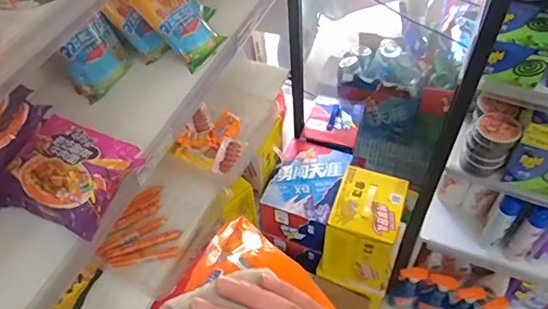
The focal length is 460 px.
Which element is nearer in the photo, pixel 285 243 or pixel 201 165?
pixel 201 165

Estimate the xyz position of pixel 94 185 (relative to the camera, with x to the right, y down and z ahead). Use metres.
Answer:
(-0.259, 0.044, 0.669)

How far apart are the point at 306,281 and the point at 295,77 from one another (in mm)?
1020

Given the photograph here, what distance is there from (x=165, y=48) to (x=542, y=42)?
2.295ft

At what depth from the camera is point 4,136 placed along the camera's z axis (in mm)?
691

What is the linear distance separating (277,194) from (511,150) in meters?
0.634

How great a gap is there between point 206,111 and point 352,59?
621mm

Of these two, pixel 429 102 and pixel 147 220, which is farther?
pixel 429 102

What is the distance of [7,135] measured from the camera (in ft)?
2.271

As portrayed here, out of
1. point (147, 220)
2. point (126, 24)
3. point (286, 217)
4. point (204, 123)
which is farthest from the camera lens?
point (286, 217)

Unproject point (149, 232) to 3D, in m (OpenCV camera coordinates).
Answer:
(-0.269, 0.169, 1.005)

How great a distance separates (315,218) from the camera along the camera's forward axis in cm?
131.1

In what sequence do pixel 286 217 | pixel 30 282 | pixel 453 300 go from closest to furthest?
pixel 30 282
pixel 286 217
pixel 453 300

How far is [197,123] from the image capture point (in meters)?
1.211

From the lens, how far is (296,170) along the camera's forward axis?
1.432 meters

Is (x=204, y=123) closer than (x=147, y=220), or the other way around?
(x=147, y=220)

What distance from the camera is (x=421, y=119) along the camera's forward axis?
63.51 inches

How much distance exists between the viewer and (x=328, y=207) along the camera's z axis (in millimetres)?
1338

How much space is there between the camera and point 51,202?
649 millimetres

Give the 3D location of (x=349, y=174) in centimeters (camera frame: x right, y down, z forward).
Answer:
(21.0, 5.5, 129.8)

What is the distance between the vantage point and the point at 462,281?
4.902ft

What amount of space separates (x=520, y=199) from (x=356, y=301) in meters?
0.535

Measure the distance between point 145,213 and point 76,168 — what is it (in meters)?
0.363
